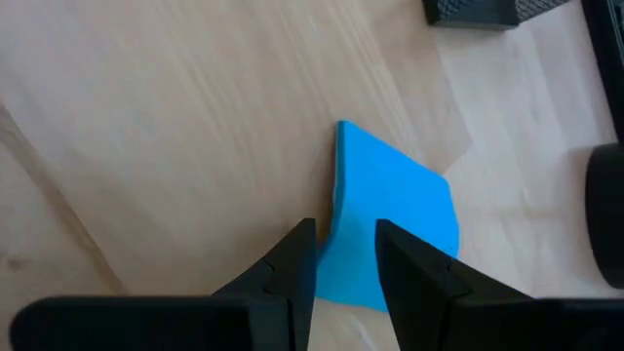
the bright blue square notepad at 395,209 distance from viewpoint - 137 mm.
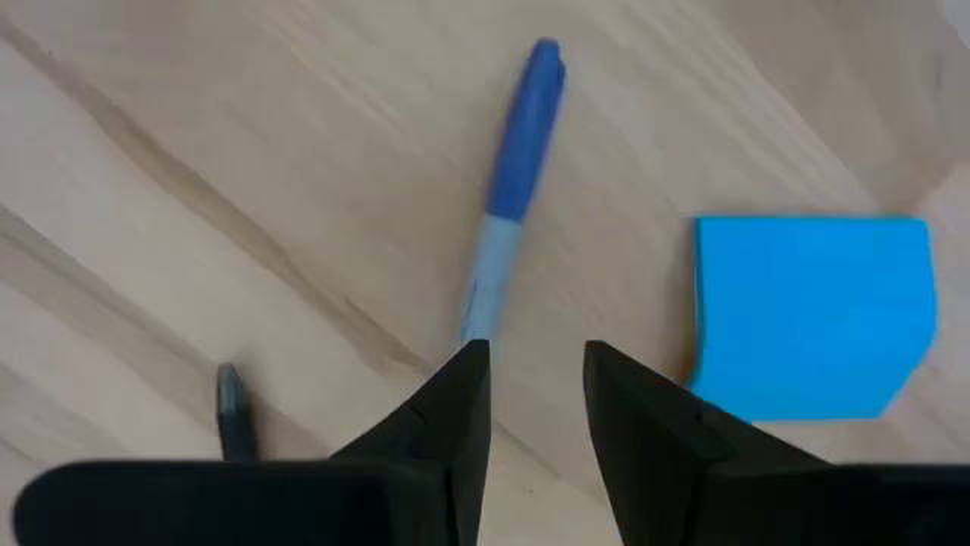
the purple cap at 513,167 distance from viewpoint - 143 mm.
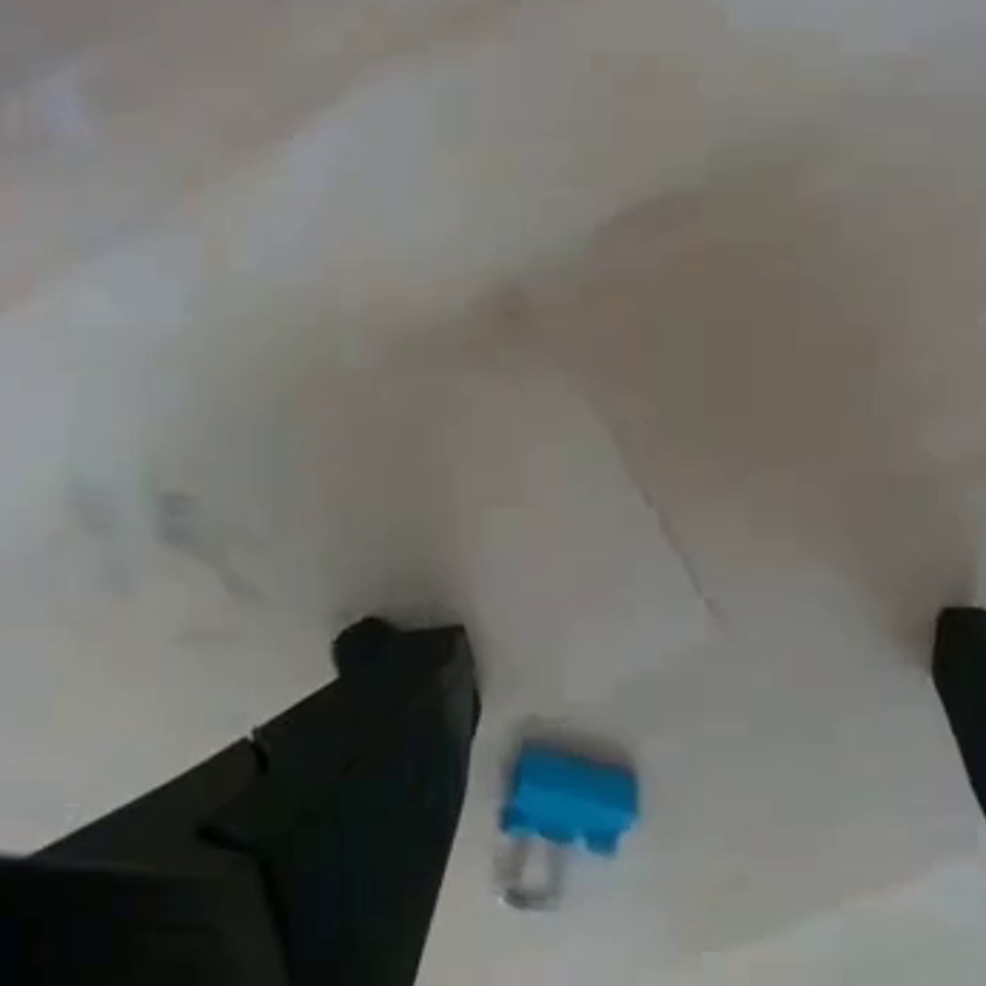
the tiny blue block at 565,796 distance from viewpoint - 110 mm.
